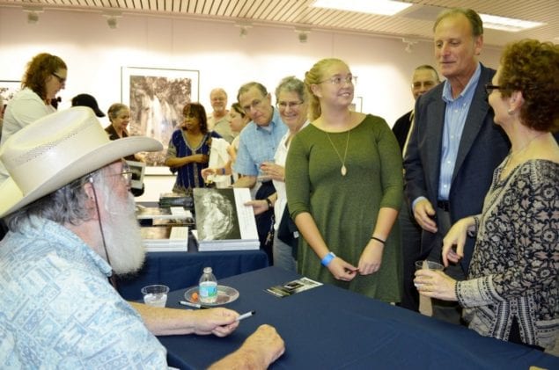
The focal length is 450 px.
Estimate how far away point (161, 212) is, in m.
3.061
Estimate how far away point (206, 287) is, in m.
1.609
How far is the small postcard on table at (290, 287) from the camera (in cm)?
174.4
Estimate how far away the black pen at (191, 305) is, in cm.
158.1
